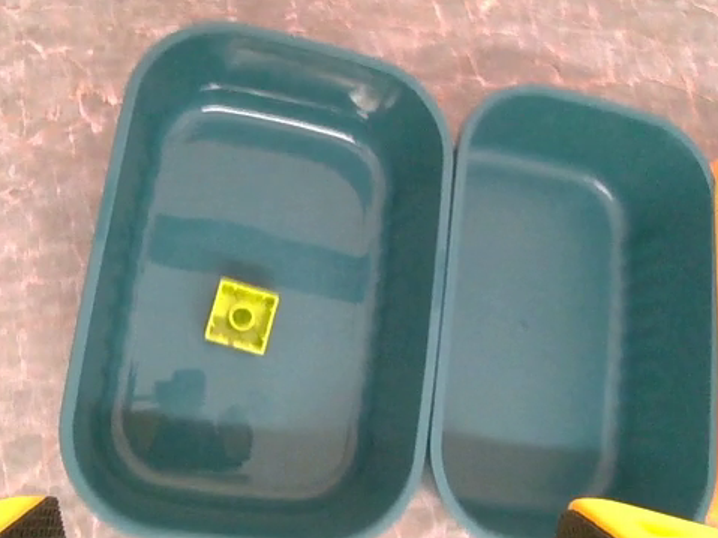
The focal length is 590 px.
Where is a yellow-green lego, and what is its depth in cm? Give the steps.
Pixel: (243, 309)
Endpoints: (211, 307), (272, 325)
Apparent span = sqrt((272 - 211)**2 + (325 - 307)**2) = 64 px
Real span ~ 3.3 cm
Distance = focal length * real span / apparent span = 590 * 3.3 / 64 = 30.4 cm
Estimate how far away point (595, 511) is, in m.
0.083
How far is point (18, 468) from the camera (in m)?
0.300
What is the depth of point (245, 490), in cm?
31.7
